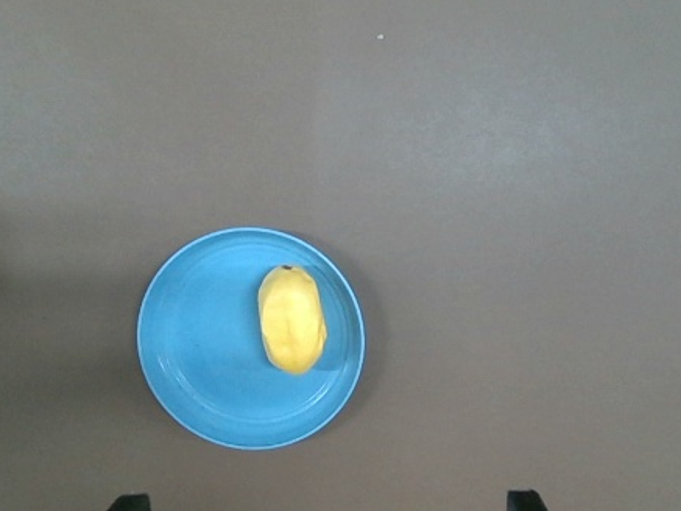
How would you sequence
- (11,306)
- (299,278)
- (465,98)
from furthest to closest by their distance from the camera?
(11,306) > (465,98) > (299,278)

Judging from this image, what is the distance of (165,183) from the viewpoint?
53.8 cm

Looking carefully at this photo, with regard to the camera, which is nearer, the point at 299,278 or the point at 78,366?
the point at 299,278

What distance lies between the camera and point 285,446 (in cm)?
55.6

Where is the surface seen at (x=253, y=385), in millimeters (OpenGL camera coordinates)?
(-79, -119, -548)

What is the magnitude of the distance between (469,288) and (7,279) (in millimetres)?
416

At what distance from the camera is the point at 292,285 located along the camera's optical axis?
48.0 cm

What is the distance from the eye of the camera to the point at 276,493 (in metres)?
0.561

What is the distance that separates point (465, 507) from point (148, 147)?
1.433 feet

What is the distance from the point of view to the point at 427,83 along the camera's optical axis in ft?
1.701

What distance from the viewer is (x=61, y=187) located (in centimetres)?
54.3

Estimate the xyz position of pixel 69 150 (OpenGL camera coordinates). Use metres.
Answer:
(-0.236, 0.091, -0.540)

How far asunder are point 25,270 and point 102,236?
7.8 centimetres

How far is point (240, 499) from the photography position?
0.564 m

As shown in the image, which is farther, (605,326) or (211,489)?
(211,489)

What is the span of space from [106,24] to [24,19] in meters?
0.070

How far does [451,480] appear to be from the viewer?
0.551 meters

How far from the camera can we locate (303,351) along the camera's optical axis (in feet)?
1.590

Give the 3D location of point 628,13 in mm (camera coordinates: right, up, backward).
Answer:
(243, 205, -504)

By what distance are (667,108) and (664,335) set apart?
0.201 metres

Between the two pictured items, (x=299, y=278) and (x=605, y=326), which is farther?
(x=605, y=326)

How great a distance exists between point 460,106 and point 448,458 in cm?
31.9

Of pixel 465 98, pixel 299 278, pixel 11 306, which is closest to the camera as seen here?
pixel 299 278
